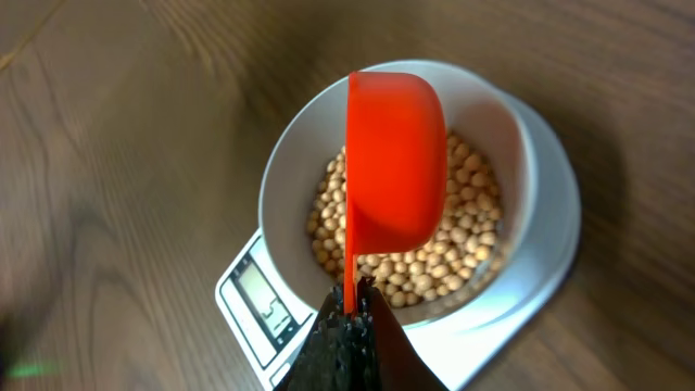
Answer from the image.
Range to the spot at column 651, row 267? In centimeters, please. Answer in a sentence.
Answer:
From the lens, the spot at column 651, row 267 is about 16.7 centimeters away.
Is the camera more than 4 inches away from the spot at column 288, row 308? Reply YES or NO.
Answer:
YES
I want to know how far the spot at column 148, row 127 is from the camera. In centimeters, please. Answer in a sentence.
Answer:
The camera sees the spot at column 148, row 127 at a depth of 38.4 centimeters.
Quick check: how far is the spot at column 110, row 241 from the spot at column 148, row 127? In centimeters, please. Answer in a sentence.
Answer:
In the real scene, the spot at column 110, row 241 and the spot at column 148, row 127 are separated by 12.7 centimeters, point to point.
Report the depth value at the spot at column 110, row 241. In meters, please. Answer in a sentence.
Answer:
The spot at column 110, row 241 has a depth from the camera of 0.345 meters.
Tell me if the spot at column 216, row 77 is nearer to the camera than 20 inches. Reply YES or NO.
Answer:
YES
